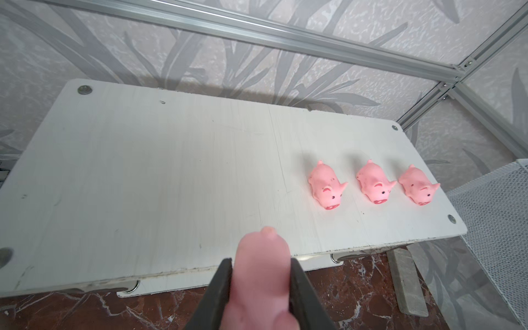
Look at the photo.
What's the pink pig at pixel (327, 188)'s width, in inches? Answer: 1.6 in
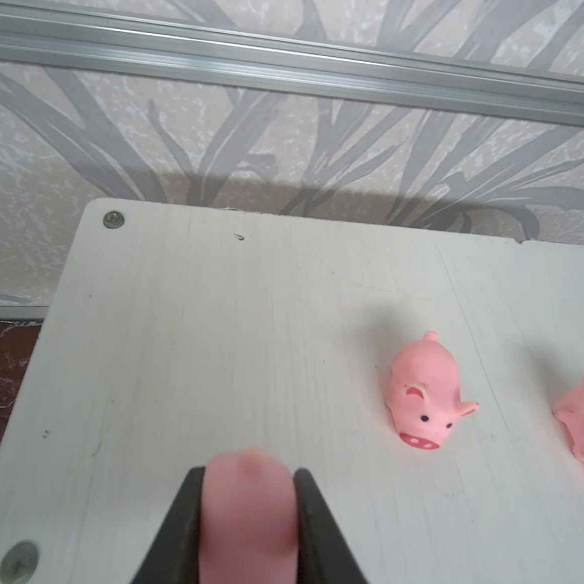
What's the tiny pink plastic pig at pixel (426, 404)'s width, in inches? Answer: 1.4 in
